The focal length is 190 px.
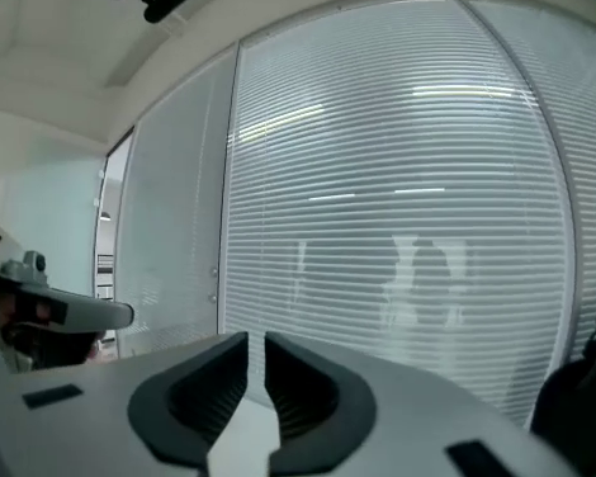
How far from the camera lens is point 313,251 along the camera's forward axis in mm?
531

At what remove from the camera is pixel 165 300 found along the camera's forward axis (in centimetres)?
75.7

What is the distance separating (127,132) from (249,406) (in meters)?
2.22

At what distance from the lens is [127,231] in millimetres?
986

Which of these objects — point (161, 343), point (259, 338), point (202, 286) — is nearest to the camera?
point (259, 338)

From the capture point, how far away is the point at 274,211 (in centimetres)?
58.8

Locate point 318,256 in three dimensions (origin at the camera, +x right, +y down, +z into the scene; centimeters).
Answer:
(5.8, 5.0, 52.5)

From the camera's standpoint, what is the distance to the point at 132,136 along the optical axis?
115.1 cm

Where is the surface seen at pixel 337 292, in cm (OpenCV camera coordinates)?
(10.7, 14.1, 49.7)

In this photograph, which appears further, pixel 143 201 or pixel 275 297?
pixel 143 201

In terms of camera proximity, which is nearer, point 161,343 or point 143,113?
point 161,343

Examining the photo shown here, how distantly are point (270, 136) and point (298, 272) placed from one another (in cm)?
46.9

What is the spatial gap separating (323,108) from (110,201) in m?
2.45

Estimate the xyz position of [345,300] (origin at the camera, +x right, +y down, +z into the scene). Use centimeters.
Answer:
(12.6, 15.9, 48.8)

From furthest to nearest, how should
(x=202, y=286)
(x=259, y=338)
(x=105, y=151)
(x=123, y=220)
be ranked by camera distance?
(x=105, y=151), (x=123, y=220), (x=202, y=286), (x=259, y=338)

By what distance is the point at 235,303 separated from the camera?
1.994ft

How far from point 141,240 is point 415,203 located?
1.28 m

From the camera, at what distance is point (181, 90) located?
90.5cm

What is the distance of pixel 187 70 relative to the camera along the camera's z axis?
0.89 meters

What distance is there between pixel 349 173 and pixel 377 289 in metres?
0.31

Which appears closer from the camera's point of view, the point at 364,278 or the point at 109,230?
the point at 364,278

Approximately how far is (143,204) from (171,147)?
388 mm

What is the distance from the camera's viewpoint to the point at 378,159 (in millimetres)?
486
